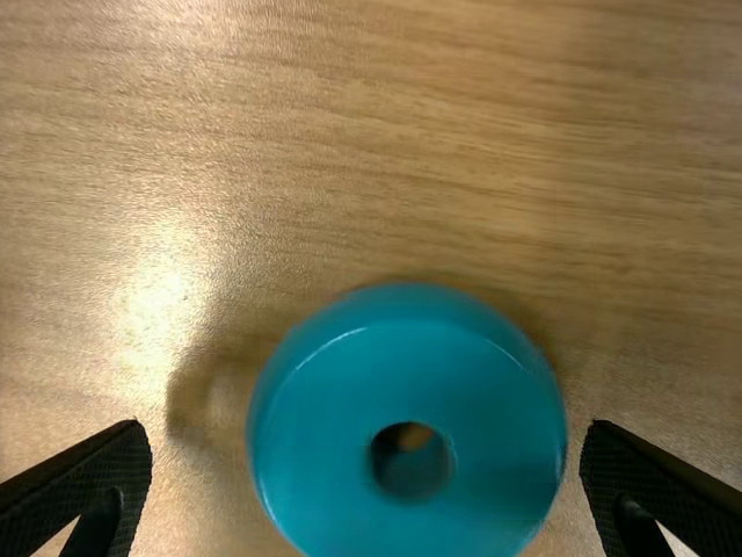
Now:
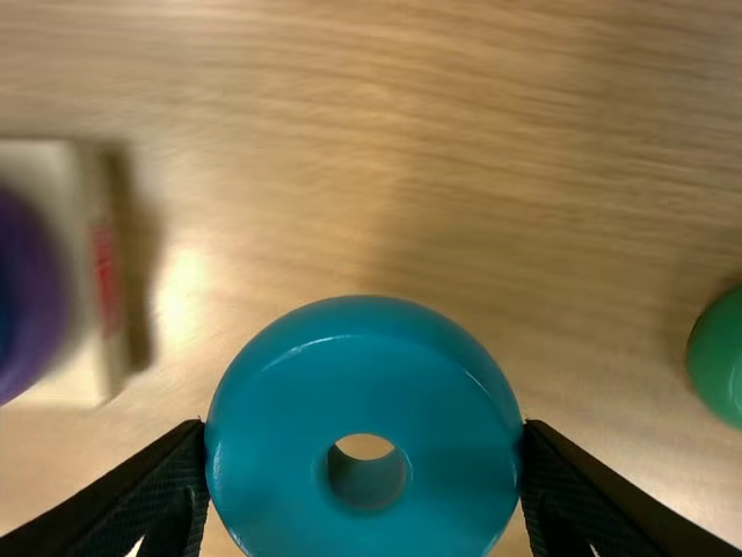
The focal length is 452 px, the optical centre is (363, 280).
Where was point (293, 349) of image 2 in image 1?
moved
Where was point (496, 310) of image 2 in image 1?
hidden
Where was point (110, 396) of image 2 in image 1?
out of view
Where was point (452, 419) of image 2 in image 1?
moved
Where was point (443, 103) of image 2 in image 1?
[409, 92]
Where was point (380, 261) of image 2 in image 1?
hidden
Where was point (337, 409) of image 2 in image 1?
moved
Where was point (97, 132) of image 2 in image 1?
out of view
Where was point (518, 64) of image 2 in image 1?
[521, 27]
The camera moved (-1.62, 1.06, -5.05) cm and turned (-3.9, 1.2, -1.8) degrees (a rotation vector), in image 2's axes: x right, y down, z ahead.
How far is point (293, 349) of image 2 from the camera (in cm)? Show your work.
In image 1: it moved, so can't triangulate
Depth ≈ 7.7 cm
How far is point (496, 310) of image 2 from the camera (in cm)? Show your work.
In image 1: hidden, so can't triangulate
Depth ≈ 15.8 cm
